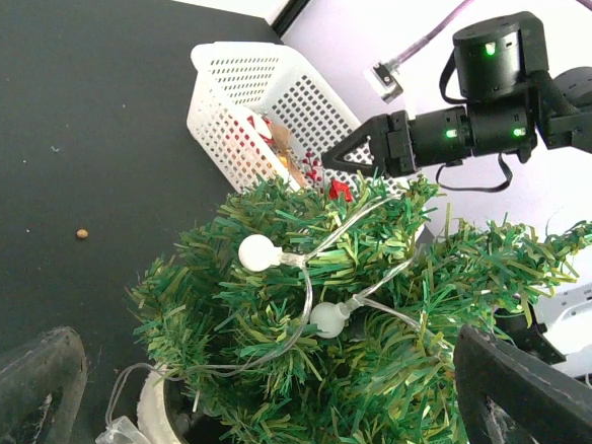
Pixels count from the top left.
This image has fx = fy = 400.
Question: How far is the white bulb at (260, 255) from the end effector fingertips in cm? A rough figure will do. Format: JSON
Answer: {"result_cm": 7}

